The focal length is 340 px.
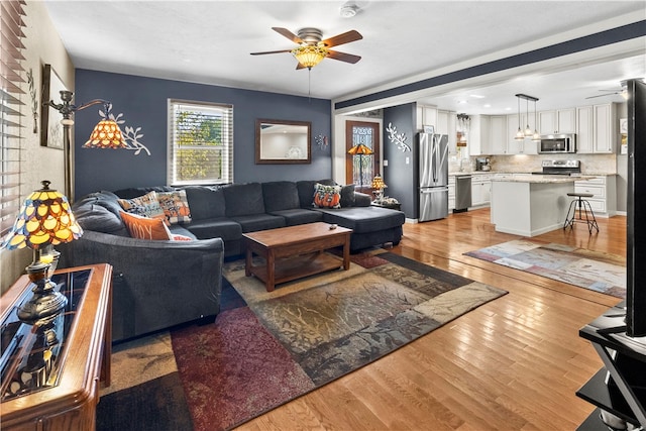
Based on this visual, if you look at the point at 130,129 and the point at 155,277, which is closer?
the point at 155,277

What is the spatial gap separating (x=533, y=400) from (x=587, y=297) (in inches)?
74.7

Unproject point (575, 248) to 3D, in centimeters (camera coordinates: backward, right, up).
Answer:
(-480, 359, -47)

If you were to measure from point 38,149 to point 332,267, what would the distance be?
2.80m

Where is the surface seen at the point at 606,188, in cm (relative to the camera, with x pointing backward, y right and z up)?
(-724, 606, 58)

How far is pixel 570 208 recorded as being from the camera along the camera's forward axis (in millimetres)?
6367

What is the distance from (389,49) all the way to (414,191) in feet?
11.1

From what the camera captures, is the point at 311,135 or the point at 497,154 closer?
the point at 311,135

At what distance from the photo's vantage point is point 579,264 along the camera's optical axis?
4.05 meters

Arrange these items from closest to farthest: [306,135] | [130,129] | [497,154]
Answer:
[130,129]
[306,135]
[497,154]

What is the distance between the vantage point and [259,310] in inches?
115

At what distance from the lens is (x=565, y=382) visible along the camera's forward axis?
75.4 inches

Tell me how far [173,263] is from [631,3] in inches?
167

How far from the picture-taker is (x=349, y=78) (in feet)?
16.7

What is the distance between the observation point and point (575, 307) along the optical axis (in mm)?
2900

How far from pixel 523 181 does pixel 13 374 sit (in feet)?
20.3

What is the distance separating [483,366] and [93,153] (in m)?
5.07

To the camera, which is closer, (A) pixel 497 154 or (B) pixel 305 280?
(B) pixel 305 280

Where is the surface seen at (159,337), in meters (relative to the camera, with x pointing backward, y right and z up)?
(-2.46, -1.19, -0.89)

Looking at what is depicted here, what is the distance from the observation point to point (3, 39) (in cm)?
159

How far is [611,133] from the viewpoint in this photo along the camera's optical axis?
719cm

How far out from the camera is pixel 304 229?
3971mm

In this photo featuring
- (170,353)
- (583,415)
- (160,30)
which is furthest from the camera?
(160,30)
